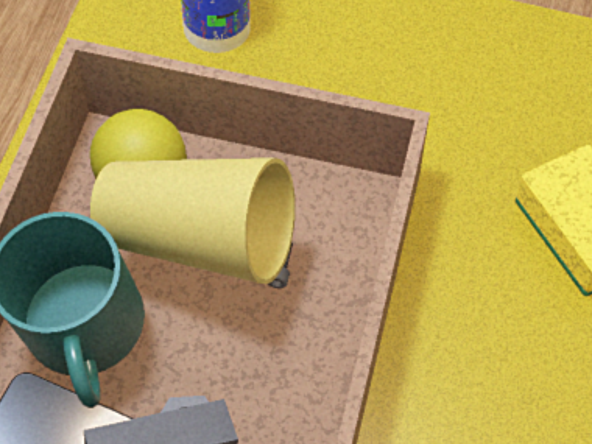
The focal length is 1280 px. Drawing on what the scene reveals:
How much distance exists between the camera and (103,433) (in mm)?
761

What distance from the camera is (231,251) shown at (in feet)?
2.609

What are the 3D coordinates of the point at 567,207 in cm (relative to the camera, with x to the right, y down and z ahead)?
(19.1, -1.0, 89.5)

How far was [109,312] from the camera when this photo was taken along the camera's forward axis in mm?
787

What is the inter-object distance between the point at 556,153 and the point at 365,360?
27.3 cm

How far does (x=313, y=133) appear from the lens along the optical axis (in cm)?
92.7

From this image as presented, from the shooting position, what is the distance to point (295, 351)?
86.9cm

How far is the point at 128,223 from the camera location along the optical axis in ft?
2.711

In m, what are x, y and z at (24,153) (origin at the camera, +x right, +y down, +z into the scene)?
(-0.179, -0.045, 0.866)

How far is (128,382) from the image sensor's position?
856mm

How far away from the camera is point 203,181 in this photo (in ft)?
2.647

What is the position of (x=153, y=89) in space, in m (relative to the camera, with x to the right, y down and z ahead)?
(-0.101, -0.094, 0.931)

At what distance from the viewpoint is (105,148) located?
0.886 meters
